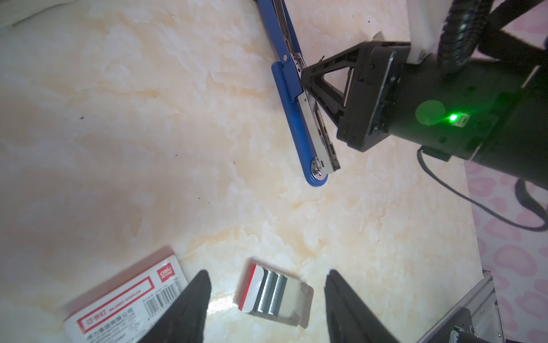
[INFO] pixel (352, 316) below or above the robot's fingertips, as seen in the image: Below
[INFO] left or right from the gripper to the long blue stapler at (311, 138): Right
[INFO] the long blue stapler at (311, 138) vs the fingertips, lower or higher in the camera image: Higher
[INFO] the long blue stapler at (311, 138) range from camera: 0.23 m
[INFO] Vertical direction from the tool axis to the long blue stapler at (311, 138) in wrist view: Up
